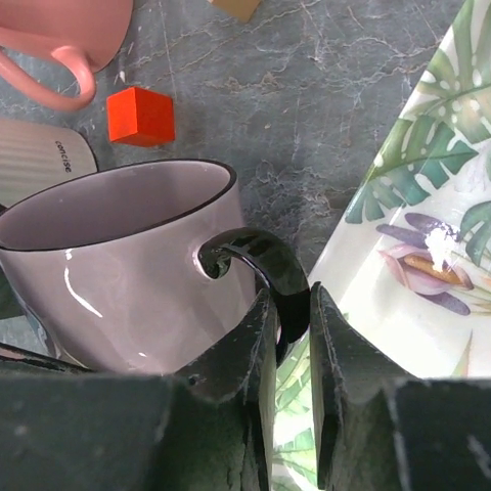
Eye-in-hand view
If this picture were projected onto a screen, which side would the pink mug located at x=67, y=31 be on for the audience in front: right or left?
left
Towing the pink mug located at x=67, y=31 and the mauve ceramic mug located at x=115, y=246 away from the lens together, is the mauve ceramic mug located at x=115, y=246 the trailing one?
yes
If the arm drove the camera straight at either of the mauve ceramic mug located at x=115, y=246 or the pink mug located at x=67, y=31 at the same speed, which would leave less time to stop before impact?
the mauve ceramic mug
In pixel coordinates with the origin at the top-left and y increasing downward, which has the smaller y value: the pink mug located at x=67, y=31 or the mauve ceramic mug located at x=115, y=246?
the pink mug
Would the right arm have the shorter reach to the mauve ceramic mug located at x=115, y=246, if arms stood at the photo's left and right edges?
no
With the gripper at the image centre, which of its sides is more likely to bump the pink mug located at x=67, y=31, right or left?
left
